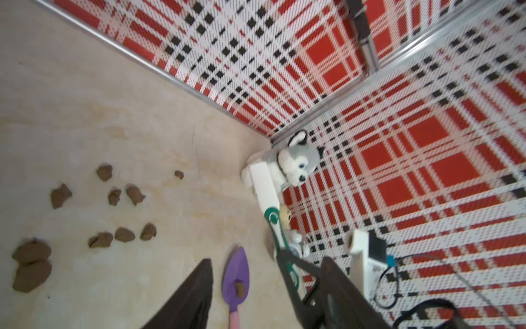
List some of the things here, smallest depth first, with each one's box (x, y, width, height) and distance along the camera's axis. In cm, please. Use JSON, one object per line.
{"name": "white plastic device", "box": [345, 229, 43, 71], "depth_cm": 23.3}
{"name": "brown clay piece", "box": [50, 183, 22, 26], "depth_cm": 24.7}
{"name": "brown clay piece", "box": [88, 232, 25, 16], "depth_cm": 26.4}
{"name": "brown clay piece", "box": [115, 227, 20, 15], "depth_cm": 28.1}
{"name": "brown clay piece", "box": [108, 188, 14, 18], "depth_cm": 29.3}
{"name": "brown clay piece", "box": [96, 164, 17, 18], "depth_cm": 29.5}
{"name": "brown clay piece", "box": [140, 223, 17, 18], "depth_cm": 30.9}
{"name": "brown clay piece", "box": [126, 184, 19, 22], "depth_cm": 31.3}
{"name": "brown clay piece", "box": [235, 281, 11, 17], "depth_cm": 38.6}
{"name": "purple spoon", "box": [222, 247, 27, 82], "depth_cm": 39.9}
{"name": "gray husky plush toy", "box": [241, 130, 82, 65], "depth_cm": 47.8}

